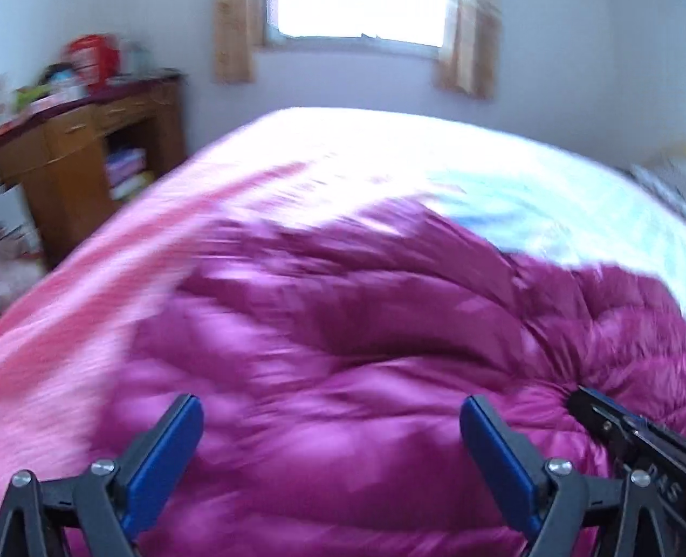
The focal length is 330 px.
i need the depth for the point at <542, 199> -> The point at <542, 199> sits 44 centimeters from the camera.
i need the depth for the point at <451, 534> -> The point at <451, 534> sits 8 centimeters from the camera.
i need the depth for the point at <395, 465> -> The point at <395, 465> sits 10 centimeters from the camera.
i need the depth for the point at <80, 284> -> The point at <80, 284> sits 20 centimeters from the camera.
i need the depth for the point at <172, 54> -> The point at <172, 54> sits 157 centimeters from the camera.
